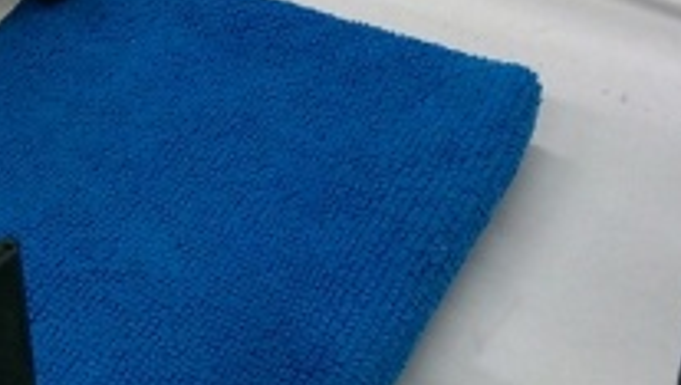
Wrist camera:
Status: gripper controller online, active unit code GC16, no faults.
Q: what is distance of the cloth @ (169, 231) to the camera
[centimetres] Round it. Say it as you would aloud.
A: fifteen centimetres
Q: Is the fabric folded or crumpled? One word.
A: Folded
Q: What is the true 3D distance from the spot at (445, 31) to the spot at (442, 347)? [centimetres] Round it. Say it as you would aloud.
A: nine centimetres
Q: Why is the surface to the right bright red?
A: It isn't red; the surface to the right is white or pale grey.
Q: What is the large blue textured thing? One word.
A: Cloth
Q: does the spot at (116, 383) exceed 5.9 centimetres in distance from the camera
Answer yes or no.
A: yes
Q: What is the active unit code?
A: GC16
